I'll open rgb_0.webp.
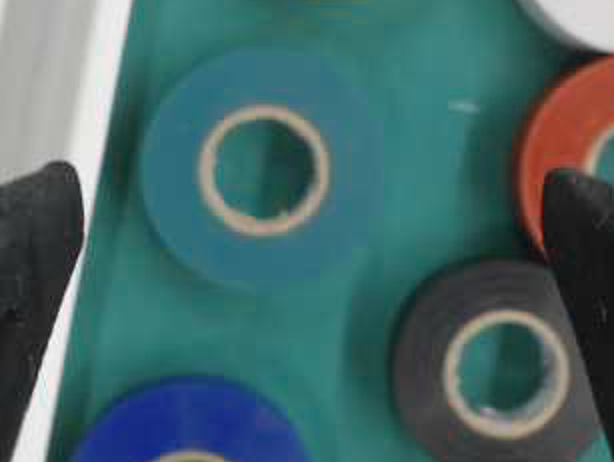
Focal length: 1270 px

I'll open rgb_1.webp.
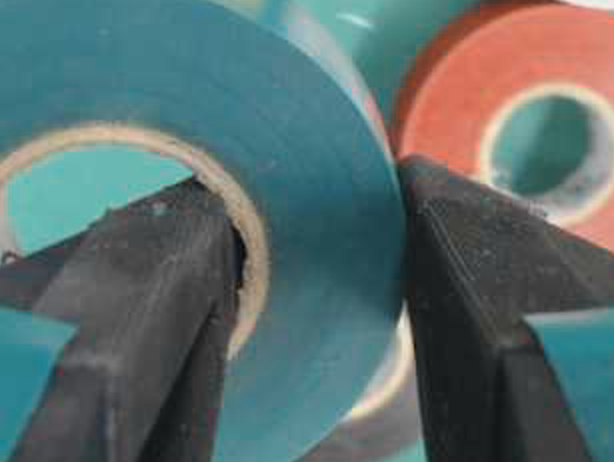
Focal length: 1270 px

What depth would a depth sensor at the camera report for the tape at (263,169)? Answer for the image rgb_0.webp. 39.1 centimeters
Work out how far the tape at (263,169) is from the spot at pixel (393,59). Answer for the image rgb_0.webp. 5.3 centimeters
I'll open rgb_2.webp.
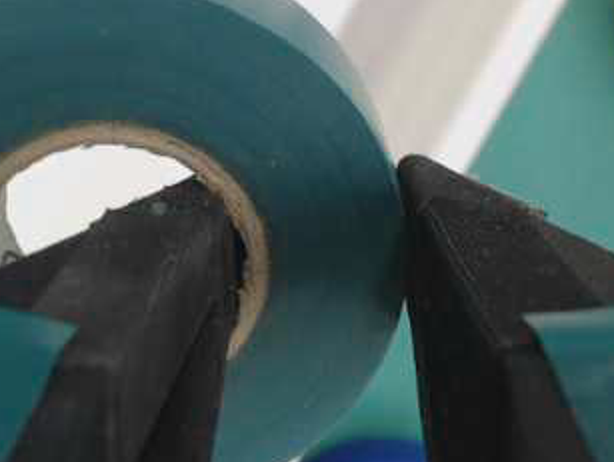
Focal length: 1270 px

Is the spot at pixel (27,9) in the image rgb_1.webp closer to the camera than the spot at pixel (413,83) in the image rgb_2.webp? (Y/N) Y
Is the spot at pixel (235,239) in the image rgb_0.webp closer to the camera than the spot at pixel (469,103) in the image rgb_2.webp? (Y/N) N
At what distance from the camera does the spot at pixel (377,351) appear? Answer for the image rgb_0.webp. 39.9 centimeters
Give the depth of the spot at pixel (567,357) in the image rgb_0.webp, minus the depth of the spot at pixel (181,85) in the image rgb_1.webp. 25.0 centimeters
